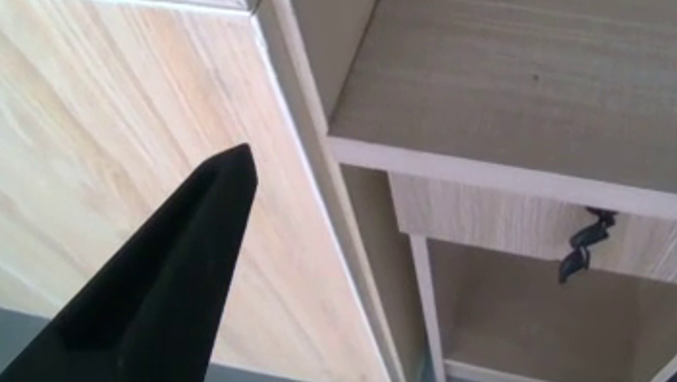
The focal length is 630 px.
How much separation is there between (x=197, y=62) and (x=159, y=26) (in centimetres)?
2.7

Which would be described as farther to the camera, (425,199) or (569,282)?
(569,282)

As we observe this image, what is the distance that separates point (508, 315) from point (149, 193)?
592 mm

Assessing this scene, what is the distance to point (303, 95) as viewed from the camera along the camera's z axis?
0.36 m

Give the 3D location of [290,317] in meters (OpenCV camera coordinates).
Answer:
(-0.050, 0.134, 0.685)

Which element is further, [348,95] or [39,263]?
[39,263]

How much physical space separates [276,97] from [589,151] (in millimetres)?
182

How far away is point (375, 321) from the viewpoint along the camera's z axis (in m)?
0.66

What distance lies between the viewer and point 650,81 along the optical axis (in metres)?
0.37

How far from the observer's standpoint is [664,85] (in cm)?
37.0

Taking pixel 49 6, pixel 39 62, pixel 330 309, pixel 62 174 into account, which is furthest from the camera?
pixel 330 309

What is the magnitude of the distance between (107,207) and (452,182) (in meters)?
0.29

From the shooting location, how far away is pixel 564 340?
0.88 metres

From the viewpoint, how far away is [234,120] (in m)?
0.38

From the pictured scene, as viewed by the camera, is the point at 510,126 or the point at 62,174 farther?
the point at 62,174

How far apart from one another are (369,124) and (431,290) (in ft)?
1.01

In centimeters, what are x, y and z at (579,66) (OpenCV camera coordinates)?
(15.4, -8.0, 38.6)

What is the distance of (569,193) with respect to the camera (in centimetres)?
36.3

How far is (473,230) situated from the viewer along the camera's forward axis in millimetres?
468

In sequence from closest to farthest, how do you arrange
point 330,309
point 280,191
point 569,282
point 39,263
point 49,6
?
point 49,6, point 280,191, point 330,309, point 39,263, point 569,282

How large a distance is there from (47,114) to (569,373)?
2.388ft

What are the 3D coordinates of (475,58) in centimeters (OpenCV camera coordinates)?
(8.8, -8.6, 40.1)

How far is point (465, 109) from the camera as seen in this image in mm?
383
